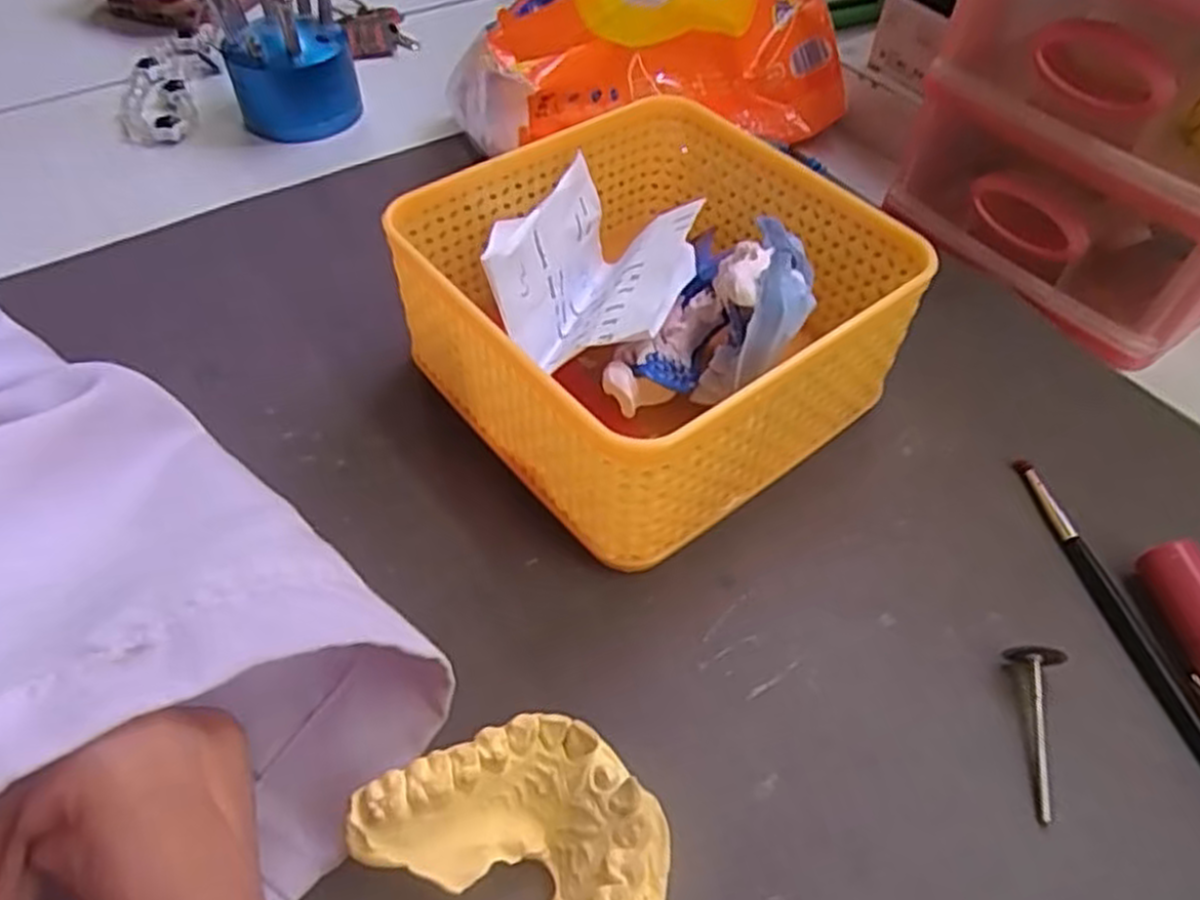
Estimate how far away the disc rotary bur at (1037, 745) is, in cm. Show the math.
Endpoints: (1013, 646), (1051, 823)
Physical size ~ 4.8 cm
Size in the image = sqrt((1051 - 1013)**2 + (823 - 646)**2) = 181 px
Focal length ~ 810 px
Depth = focal length * physical size / size in the image = 810 * 4.8 / 181 = 21.5 cm
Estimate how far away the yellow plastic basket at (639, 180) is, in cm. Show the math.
Endpoints: (546, 508), (918, 232)
Physical size ~ 15.6 cm
Size in the image = sqrt((918 - 546)**2 + (508 - 232)**2) = 463 px
Depth = focal length * physical size / size in the image = 810 * 15.6 / 463 = 27.3 cm
